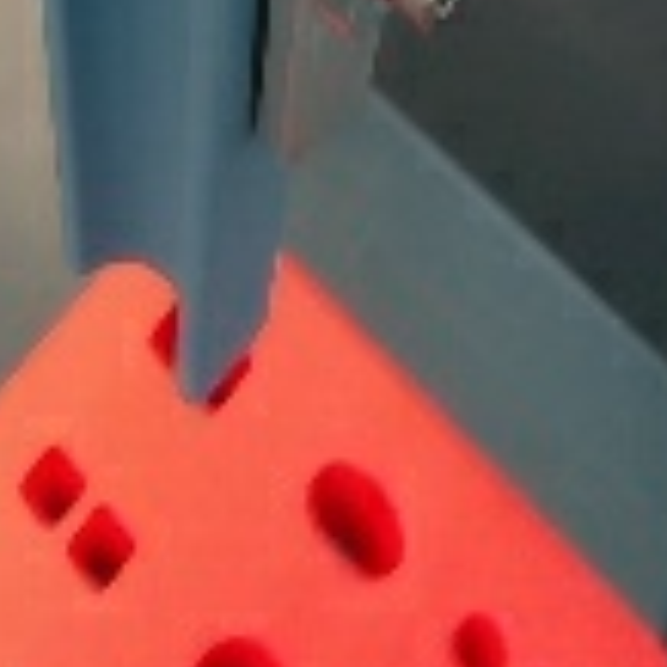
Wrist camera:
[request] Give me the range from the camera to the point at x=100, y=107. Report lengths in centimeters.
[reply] The camera is 15.3 centimeters from the point at x=100, y=107.
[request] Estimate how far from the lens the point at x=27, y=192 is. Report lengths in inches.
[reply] About 17.3 inches from the camera.
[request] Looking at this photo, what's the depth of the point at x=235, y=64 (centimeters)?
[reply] About 12.4 centimeters.
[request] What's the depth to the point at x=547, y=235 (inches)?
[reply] It's 19.3 inches away.
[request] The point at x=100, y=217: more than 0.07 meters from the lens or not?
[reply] Yes.
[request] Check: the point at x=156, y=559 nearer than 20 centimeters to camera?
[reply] No.
